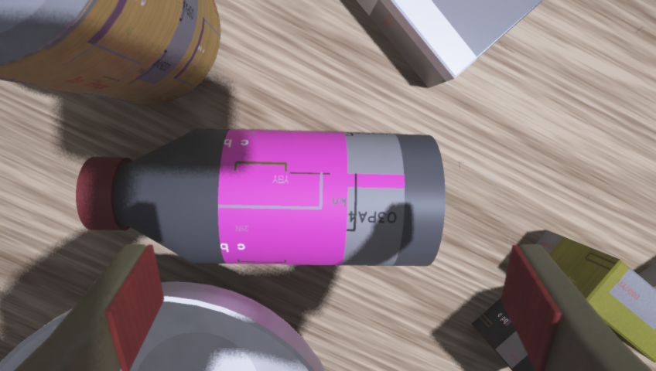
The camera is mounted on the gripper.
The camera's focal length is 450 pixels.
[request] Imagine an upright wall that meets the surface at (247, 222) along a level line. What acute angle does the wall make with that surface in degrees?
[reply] approx. 80 degrees
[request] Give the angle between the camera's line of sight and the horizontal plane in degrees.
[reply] approx. 83 degrees
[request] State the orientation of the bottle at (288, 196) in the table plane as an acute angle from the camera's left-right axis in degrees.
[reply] approx. 2 degrees
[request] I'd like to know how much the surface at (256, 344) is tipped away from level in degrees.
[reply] approx. 32 degrees
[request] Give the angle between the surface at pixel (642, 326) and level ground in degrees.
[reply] approx. 0 degrees
